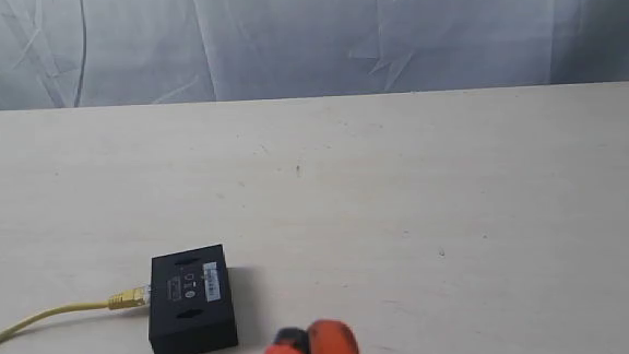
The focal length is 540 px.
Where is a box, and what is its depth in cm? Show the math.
Pixel: (191, 301)
Edges: (148, 312), (232, 295)
Size in pixels = √((232 − 148)² + (312 − 295)²) = 86 px
Real size ≈ 5.5 cm
Distance from the camera = focal length × real size ÷ size in pixels = 540 × 5.5 ÷ 86 = 34.5 cm
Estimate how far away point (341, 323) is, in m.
0.36
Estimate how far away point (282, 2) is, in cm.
73.5
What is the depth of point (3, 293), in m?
0.42
